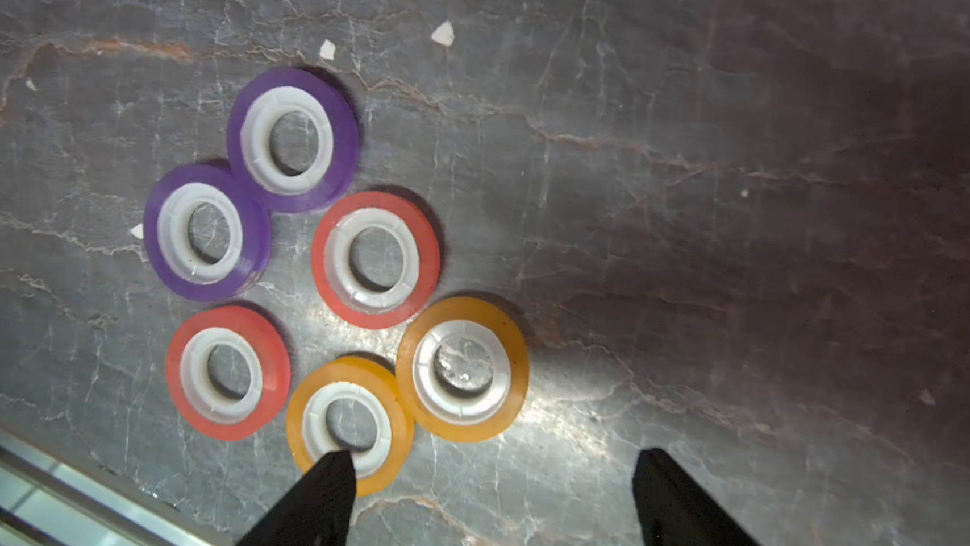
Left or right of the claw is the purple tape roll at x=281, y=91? left
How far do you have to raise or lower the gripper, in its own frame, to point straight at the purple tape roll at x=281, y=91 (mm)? 74 mm up
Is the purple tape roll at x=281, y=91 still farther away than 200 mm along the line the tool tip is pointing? no
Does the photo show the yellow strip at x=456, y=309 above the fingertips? yes
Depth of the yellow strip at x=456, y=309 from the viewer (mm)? 157 mm
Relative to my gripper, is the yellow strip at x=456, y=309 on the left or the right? left
